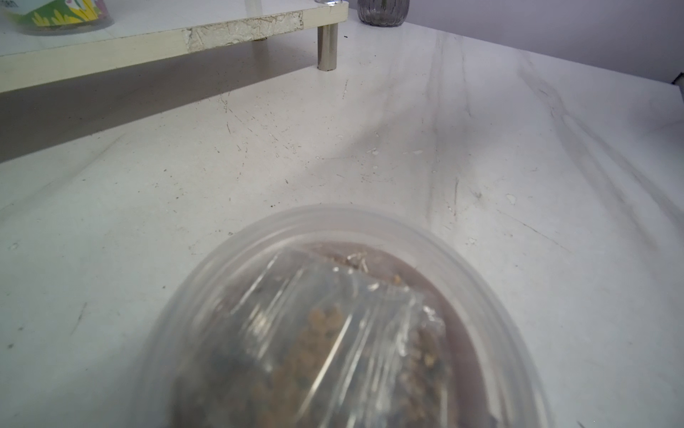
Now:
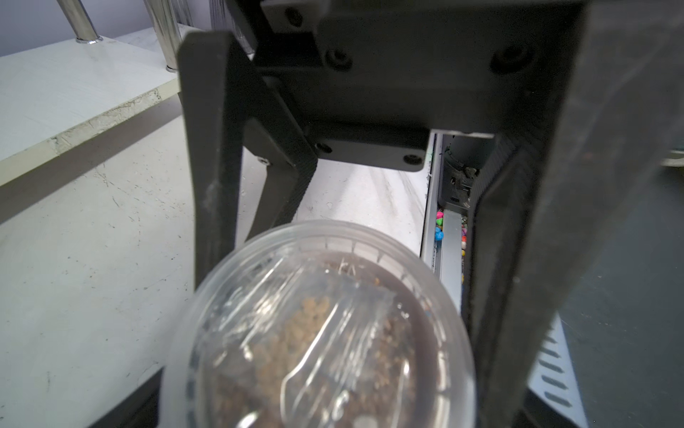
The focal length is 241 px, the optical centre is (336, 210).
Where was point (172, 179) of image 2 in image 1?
[292, 118]
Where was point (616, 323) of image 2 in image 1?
out of view
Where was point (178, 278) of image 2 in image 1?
[273, 234]
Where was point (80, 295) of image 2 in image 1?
[158, 216]
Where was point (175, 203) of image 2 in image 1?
[289, 143]
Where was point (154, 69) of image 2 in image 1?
[302, 0]
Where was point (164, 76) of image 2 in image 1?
[311, 4]
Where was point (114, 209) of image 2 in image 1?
[225, 134]
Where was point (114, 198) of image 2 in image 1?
[228, 124]
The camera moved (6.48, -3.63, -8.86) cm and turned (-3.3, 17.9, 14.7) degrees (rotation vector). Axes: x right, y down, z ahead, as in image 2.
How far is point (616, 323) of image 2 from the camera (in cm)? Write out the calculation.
In image 1: out of view, so can't triangulate
Depth by eye: about 22.8 cm
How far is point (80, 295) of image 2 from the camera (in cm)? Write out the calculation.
In image 1: (158, 216)
Lens distortion: small
Corrected for the turn = (158, 216) rotated by (3.3, -17.9, -14.7) degrees = (13, 275)
Shift in x = 13 - 80 = -67 px
Pixels from centre = 13 - 336 = -323 px
Depth = (focal length * move right - pixels from centre * move ahead) / shift = (241 * 6.48 - (-323) * (-8.86)) / (-67) = (1561.68 - 2861.78) / (-67) = -1300.1 / (-67) = 19.4 cm
